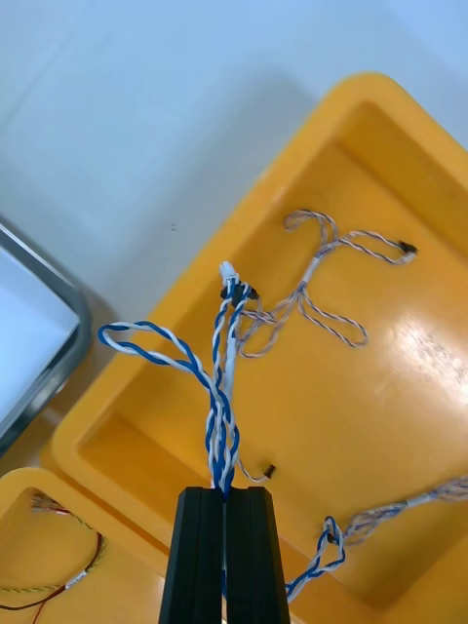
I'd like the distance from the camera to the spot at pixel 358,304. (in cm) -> 29.3
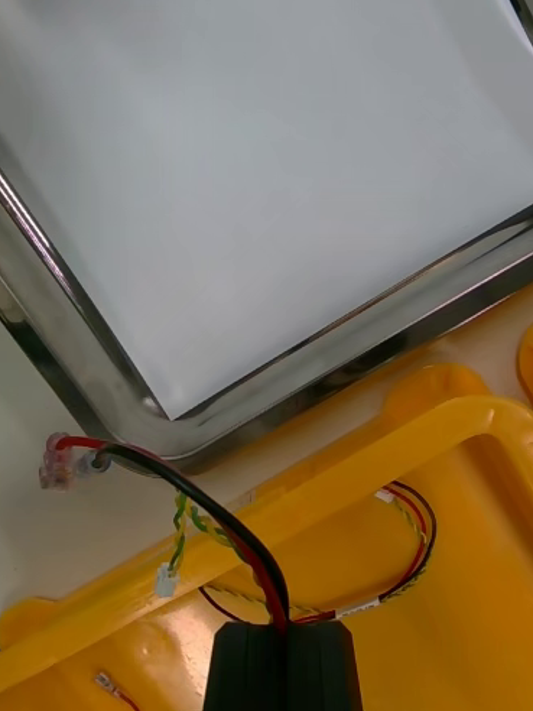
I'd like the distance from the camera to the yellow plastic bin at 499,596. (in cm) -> 28.7
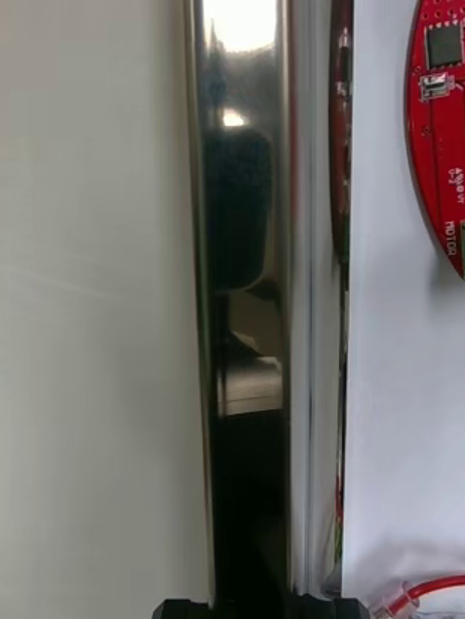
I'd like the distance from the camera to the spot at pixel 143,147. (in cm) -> 20.1
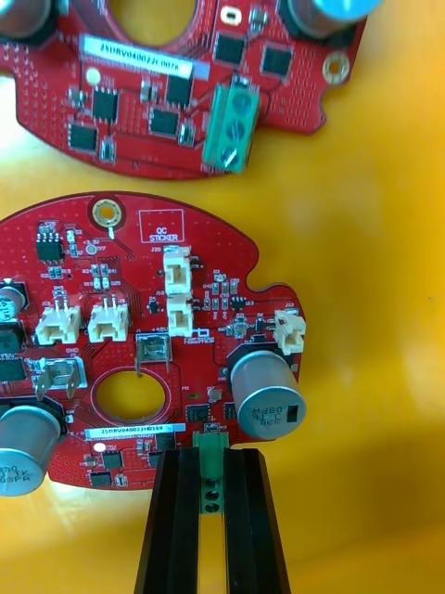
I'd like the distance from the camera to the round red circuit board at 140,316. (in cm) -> 9.1
